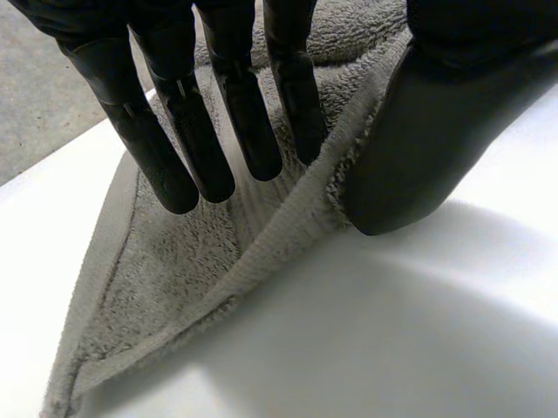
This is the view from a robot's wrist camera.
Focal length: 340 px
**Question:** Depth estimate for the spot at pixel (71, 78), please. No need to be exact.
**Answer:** Depth: 51 centimeters.

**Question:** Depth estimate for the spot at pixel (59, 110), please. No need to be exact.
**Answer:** Depth: 52 centimeters.

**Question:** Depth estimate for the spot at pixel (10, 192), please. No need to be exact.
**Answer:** Depth: 44 centimeters.

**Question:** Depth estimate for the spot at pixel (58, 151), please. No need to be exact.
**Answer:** Depth: 51 centimeters.

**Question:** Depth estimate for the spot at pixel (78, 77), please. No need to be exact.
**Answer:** Depth: 52 centimeters.

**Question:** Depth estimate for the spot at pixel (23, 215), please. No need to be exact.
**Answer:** Depth: 36 centimeters.

